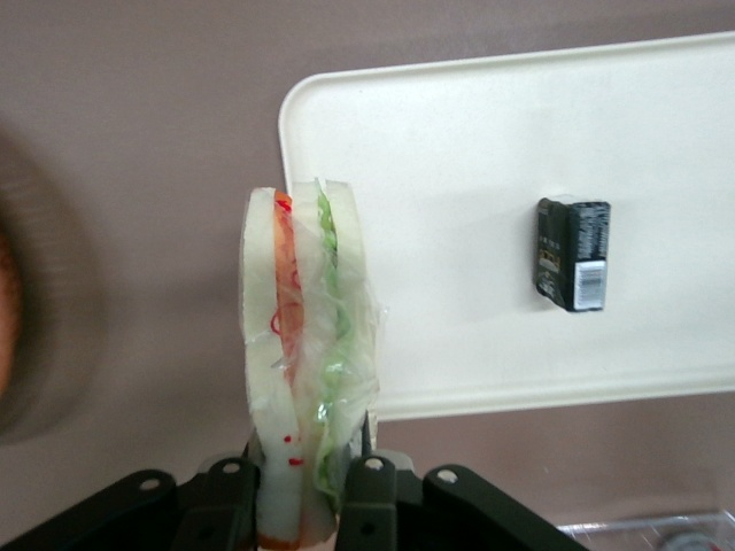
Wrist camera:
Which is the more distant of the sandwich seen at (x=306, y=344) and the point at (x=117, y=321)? point at (x=117, y=321)
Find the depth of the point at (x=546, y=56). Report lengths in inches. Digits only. 11.9
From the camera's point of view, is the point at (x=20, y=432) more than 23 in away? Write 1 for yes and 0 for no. 0
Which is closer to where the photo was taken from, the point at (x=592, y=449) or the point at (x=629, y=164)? point at (x=629, y=164)
